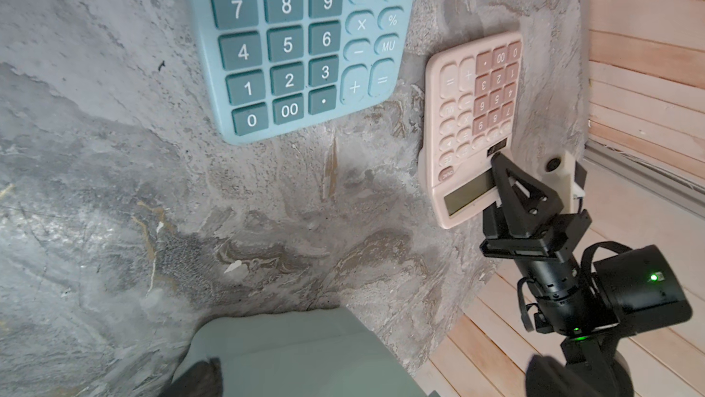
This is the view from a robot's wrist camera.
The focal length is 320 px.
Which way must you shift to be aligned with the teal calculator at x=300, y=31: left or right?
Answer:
Left.
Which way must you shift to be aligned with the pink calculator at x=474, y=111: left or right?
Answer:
Right.
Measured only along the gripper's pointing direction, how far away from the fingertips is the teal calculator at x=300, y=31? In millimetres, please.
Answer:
107 millimetres.
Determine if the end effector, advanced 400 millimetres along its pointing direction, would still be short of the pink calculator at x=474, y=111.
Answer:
No.
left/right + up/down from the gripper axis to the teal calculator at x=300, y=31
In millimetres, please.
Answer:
Left by 35 millimetres / up by 80 millimetres.
